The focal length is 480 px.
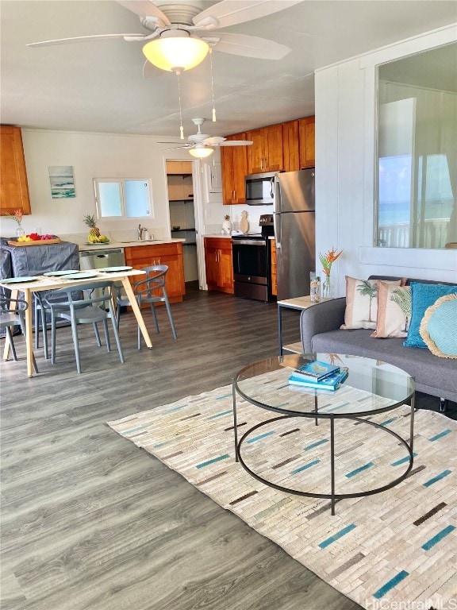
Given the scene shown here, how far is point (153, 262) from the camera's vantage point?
22.4ft

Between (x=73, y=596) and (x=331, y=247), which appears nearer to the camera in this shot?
(x=73, y=596)

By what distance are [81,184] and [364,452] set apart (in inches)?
217

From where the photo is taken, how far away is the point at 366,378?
245 cm

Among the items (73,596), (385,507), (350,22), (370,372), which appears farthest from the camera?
(350,22)

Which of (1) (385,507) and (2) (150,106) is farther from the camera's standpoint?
(2) (150,106)

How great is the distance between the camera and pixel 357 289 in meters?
3.47

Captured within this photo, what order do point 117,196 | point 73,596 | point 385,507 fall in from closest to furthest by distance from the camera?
point 73,596
point 385,507
point 117,196

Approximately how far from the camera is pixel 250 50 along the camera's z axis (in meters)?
2.62

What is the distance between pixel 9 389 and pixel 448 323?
10.4 ft

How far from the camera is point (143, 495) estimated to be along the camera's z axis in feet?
7.40

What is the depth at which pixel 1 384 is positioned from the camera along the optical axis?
387 cm

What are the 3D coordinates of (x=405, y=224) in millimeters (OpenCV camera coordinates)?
(1394, -633, 3793)

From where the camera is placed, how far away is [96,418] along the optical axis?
314cm

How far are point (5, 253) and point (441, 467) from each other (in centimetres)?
504

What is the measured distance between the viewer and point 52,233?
6.51 m

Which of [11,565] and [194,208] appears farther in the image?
[194,208]

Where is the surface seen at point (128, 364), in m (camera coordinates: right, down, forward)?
(-0.88, 0.52, 4.25)

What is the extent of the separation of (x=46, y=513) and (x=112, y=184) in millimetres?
5521

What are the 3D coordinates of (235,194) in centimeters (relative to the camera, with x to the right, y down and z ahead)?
(11, -173, 755)

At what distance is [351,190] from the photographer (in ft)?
13.3

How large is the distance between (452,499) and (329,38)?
295 cm

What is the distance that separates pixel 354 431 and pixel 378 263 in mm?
1679
